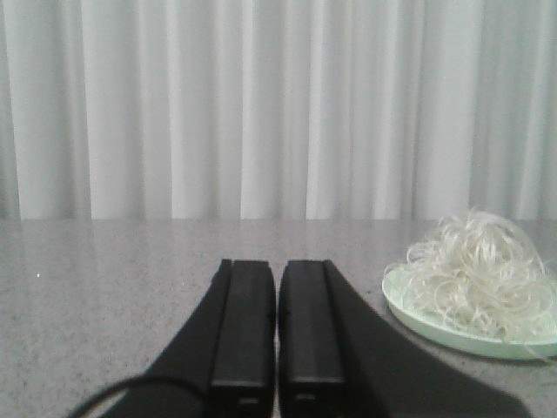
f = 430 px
What's the z-distance of the spot at pixel (157, 62) from the camera? -> About 783 mm.
Now find how far the spot at pixel (255, 112) is from the spot at pixel (265, 50). -> About 111 mm.
I want to know how far the spot at pixel (287, 171) is from the camera. -> Maybe 826 mm.
Tell me: the spot at pixel (222, 148) or the spot at pixel (499, 278), which is nearer the camera? -> Looks like the spot at pixel (499, 278).
Quick one: depth of the spot at pixel (296, 19)? -> 762 mm, roughly.
What's the depth to the spot at pixel (265, 50)? -> Somewhere near 771 mm.
Please report the distance between the lens and the spot at pixel (255, 112). -> 787 mm.
